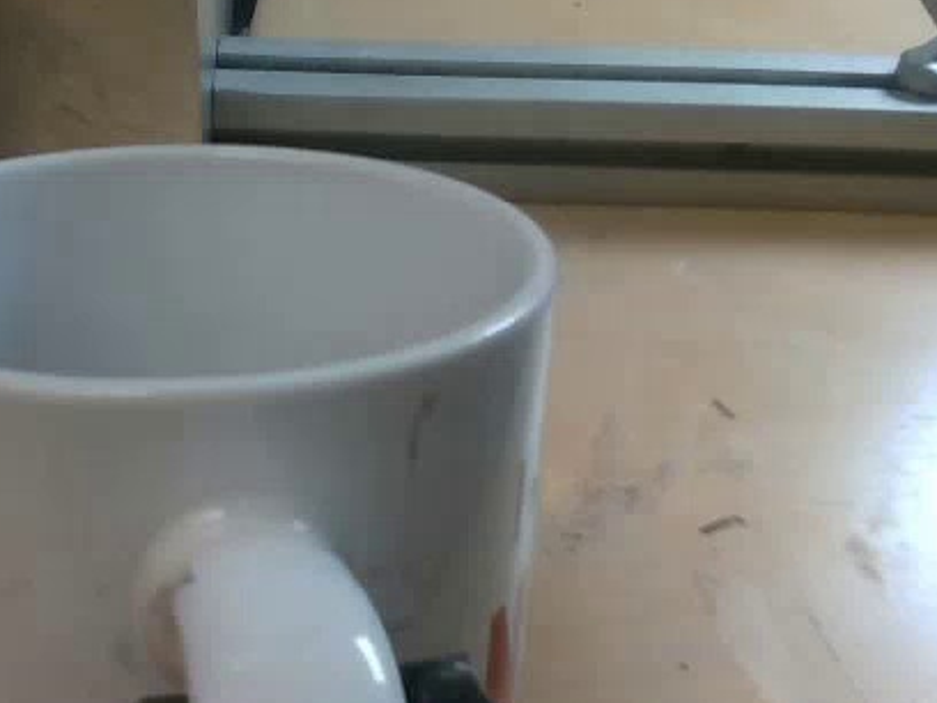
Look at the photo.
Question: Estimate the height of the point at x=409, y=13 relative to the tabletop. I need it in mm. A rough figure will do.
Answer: 0

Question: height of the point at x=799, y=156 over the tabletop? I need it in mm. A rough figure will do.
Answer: 15

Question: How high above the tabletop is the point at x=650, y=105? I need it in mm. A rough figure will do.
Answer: 30

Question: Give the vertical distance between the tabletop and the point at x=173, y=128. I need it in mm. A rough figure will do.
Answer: 41

